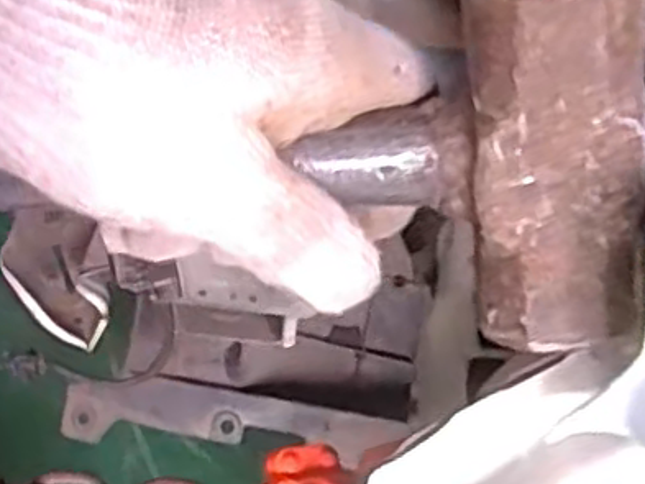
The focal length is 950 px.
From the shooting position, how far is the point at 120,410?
2.781 feet

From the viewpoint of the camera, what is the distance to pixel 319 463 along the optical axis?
0.460 m

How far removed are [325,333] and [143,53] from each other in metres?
0.723

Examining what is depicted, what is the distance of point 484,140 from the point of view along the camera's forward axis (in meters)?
0.246

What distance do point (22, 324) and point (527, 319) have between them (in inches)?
33.65

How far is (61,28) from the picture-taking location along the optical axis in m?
0.215

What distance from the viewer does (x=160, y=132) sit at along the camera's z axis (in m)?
0.228

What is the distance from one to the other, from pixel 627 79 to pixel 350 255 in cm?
7.7

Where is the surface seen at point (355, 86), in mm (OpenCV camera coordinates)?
(7, -40, 252)

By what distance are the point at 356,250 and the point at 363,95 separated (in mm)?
41

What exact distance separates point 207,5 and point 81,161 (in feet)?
0.160

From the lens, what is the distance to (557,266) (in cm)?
26.2

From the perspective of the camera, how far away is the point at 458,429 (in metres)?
0.323

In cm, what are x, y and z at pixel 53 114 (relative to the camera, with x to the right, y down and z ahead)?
(-6.5, -3.1, 21.9)

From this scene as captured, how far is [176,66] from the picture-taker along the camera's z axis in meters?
0.225

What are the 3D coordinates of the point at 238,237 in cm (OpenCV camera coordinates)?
(-2.2, -0.1, 24.1)

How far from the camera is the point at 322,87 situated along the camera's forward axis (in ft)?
0.808
